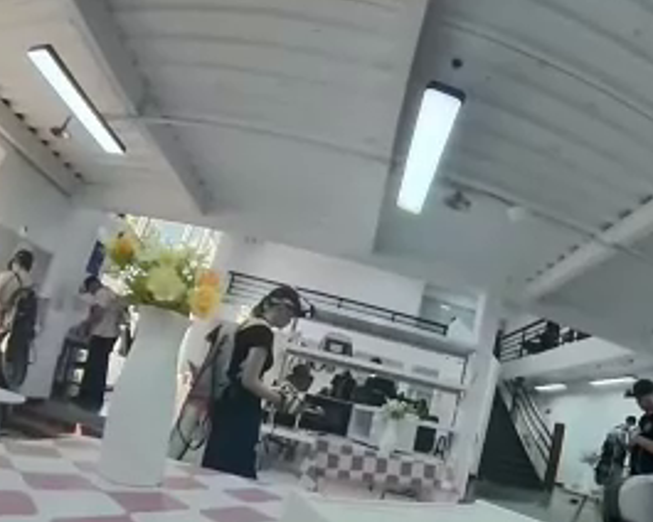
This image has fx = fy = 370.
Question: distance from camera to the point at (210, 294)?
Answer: about 51.8 cm

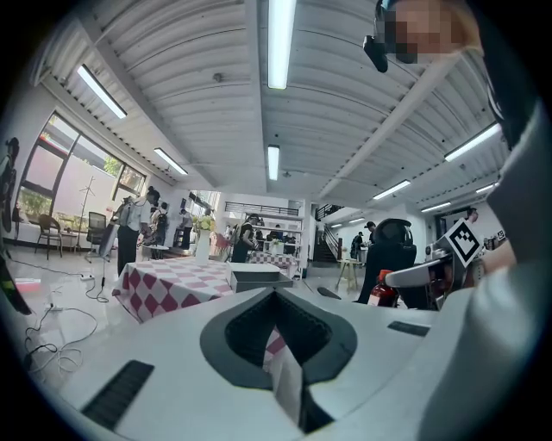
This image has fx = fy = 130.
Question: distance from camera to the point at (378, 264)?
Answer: about 58.4 cm

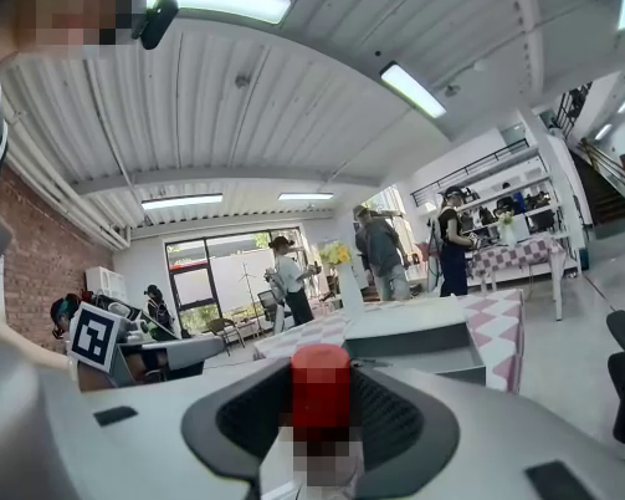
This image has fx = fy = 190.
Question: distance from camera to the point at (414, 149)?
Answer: about 334.0 cm

